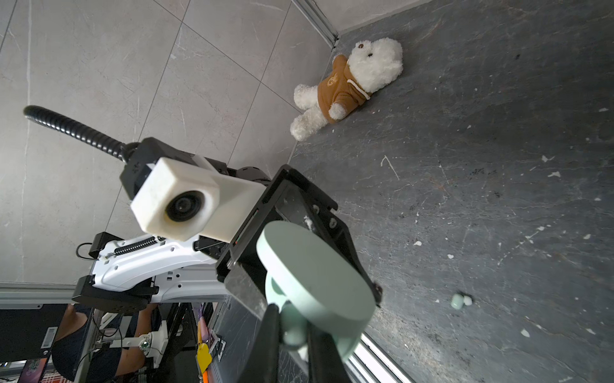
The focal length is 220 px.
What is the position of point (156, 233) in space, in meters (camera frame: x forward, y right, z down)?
(0.106, -0.068, 0.019)

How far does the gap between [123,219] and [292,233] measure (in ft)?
2.286

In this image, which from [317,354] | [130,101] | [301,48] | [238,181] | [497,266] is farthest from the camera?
[301,48]

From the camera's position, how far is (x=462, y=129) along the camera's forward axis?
393 millimetres

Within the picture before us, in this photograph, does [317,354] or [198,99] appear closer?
[317,354]

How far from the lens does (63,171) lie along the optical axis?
0.515 meters

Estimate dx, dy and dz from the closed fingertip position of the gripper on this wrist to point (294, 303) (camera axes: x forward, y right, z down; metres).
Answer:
(-0.016, 0.001, -0.012)

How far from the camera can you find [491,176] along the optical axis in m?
0.345

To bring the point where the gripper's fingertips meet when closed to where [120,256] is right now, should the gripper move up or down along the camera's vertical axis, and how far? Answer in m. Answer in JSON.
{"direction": "down", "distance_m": 0.035}

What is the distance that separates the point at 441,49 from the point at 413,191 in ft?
0.988

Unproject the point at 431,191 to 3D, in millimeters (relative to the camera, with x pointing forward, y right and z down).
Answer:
(402, 259, -1)

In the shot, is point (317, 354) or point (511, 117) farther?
point (511, 117)

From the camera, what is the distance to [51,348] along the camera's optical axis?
66.3cm

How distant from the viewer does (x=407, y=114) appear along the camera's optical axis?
0.482 meters

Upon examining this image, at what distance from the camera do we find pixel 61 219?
0.537 meters

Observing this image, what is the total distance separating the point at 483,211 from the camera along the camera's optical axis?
1.114ft

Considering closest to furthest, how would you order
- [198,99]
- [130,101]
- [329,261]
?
[329,261], [130,101], [198,99]

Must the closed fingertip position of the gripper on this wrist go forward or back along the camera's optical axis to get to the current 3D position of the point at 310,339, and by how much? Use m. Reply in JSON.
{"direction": "back", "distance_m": 0.023}

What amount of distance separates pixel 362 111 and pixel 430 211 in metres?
0.311

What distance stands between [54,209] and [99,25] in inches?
16.64

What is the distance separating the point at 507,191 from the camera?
327 mm

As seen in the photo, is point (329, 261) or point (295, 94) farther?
point (295, 94)

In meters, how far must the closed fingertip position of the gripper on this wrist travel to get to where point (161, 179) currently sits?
0.083

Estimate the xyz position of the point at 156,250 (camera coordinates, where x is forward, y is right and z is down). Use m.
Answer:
(0.294, -0.188, 0.075)

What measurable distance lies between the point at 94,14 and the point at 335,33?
0.700 m

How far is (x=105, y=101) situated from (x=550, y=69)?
2.864 ft

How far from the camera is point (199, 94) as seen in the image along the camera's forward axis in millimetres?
630
